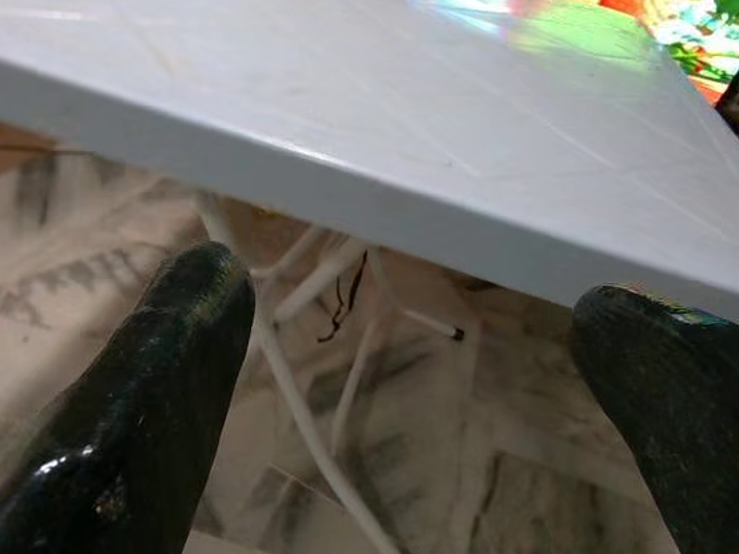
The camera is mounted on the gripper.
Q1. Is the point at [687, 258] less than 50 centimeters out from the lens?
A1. Yep

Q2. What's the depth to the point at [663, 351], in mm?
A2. Around 79 millimeters

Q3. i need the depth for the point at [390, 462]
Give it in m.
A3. Around 0.933 meters

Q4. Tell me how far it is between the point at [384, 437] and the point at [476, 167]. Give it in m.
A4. Around 0.739 meters

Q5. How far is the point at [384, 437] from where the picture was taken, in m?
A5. Around 0.962 meters

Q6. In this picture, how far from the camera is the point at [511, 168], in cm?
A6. Around 31.7 centimeters

